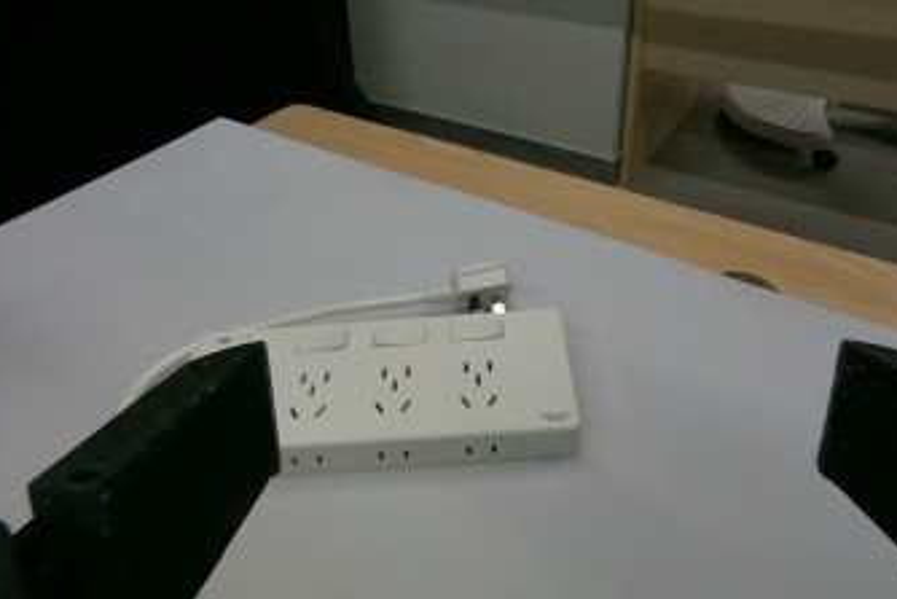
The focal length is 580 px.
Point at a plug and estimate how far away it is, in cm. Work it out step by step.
Position in the image: (479, 283)
Edges: (452, 287), (508, 287)
Span in the image = 508 - 452 = 56 px
Physical span ~ 3.4 cm
Depth = focal length * physical span / span in the image = 580 * 3.4 / 56 = 35.2 cm
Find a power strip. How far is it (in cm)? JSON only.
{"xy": [417, 393], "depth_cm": 29.9}
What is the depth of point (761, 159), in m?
1.651
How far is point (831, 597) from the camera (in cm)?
23.9
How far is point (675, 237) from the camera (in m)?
0.457
